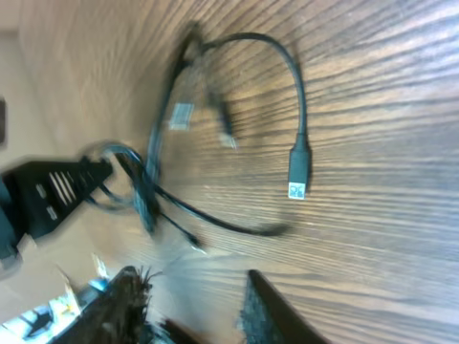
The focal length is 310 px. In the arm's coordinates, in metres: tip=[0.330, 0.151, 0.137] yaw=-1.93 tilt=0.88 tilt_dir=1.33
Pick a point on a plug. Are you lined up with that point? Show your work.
Plug: pixel (299, 152)
Spot straight below the gripper: (396, 151)
Gap right in the picture ≈ -0.059 m
Gap up in the picture ≈ -0.024 m
Picture right, in the arm's axes = (cos(yaw), sin(yaw)) = (cos(-1.93), sin(-1.93)) = (-0.352, -0.936)
Picture up, in the arm's axes = (-sin(yaw), cos(yaw)) = (0.936, -0.352)
Move = gap right · picture right + gap up · picture up = -0.059 · (-0.352, -0.936) + (-0.024) · (0.936, -0.352) = (-0.002, 0.064) m
New position = tip + move = (0.330, 0.151) + (-0.002, 0.064) = (0.328, 0.215) m
Distance to move = √((-0.002)² + 0.064²) = 0.064 m
Lined up (within 0.02 m)? 0.064 ≥ 0.02, so no
